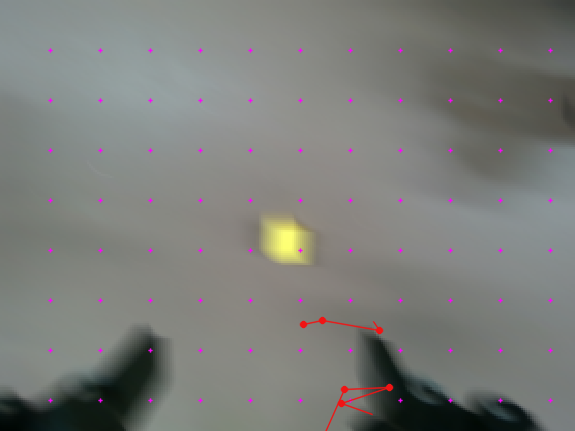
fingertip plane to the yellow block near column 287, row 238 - 0.33 metres
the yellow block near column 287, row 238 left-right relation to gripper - right
